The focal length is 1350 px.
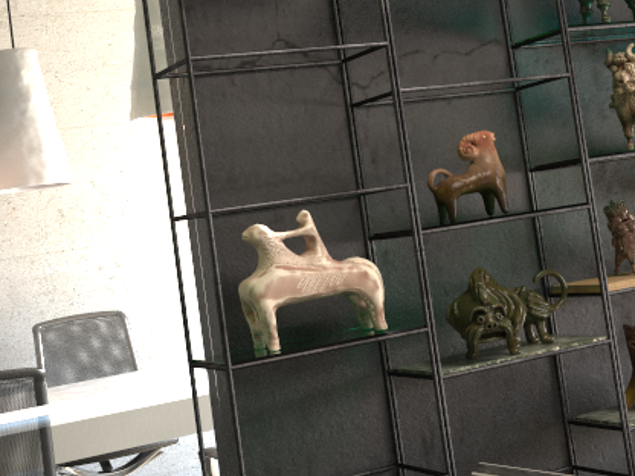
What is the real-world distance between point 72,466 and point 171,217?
59 cm

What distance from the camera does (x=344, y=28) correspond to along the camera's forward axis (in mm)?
3396

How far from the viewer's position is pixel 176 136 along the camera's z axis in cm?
329

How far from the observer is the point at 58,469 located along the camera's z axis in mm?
3155

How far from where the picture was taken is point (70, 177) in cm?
319

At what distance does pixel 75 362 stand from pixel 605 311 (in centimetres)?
127

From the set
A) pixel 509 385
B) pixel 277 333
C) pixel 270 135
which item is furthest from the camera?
pixel 509 385

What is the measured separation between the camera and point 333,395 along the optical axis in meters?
3.35

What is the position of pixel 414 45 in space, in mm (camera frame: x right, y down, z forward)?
(250, -501, 3480)

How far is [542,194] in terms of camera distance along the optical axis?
11.8 ft

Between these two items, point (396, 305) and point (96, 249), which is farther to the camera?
point (396, 305)

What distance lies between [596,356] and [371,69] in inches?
39.2

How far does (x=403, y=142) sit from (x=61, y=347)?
0.90 metres

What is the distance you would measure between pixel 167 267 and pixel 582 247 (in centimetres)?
114

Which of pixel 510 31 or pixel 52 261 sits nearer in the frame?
pixel 52 261

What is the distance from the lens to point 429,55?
11.5ft

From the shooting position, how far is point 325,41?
3.38 m

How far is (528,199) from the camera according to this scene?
3.59 metres

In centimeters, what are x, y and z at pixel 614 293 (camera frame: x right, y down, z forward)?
(74, 14, 336)

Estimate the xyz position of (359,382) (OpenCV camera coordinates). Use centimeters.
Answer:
(11, 35, 338)

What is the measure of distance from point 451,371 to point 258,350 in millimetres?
447

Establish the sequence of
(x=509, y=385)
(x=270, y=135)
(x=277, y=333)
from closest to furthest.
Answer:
(x=277, y=333), (x=270, y=135), (x=509, y=385)
